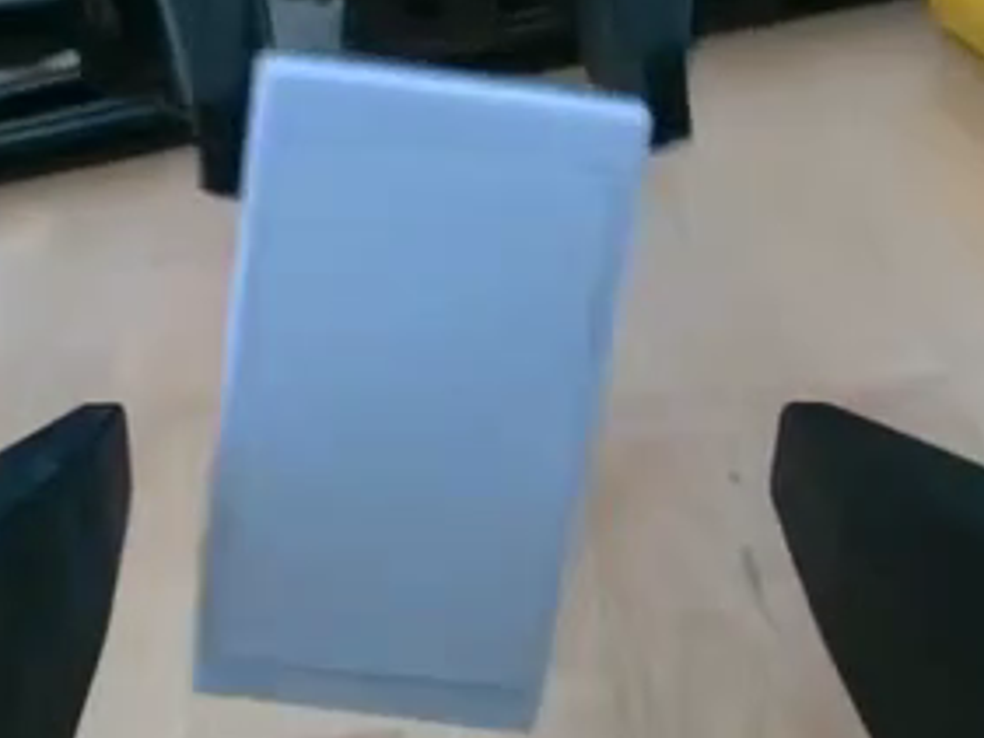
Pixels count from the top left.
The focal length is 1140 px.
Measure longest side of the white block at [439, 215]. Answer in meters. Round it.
Estimated 0.06 m.
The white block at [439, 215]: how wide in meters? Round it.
It's about 0.03 m across.
